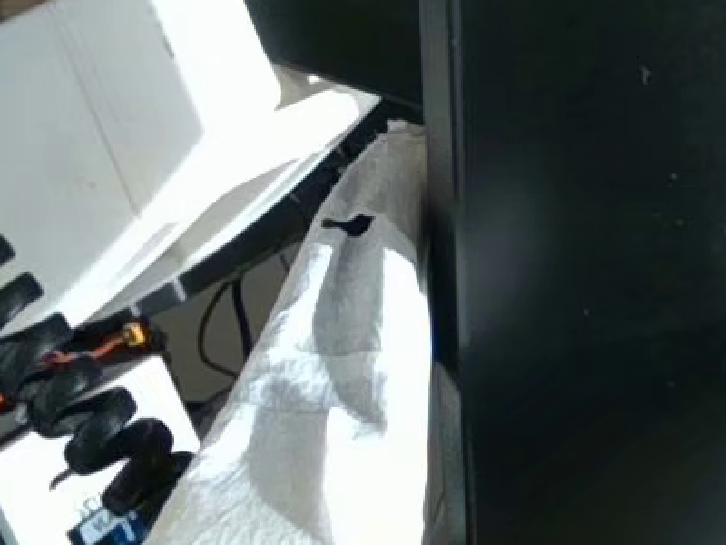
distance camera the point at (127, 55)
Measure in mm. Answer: 381 mm
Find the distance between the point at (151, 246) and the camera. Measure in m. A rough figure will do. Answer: 0.42 m
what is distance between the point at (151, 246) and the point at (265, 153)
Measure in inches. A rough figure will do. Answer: 2 in
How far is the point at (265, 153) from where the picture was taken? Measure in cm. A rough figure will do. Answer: 43 cm
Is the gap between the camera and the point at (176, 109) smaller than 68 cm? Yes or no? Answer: yes
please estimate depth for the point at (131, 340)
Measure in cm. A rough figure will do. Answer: 61 cm
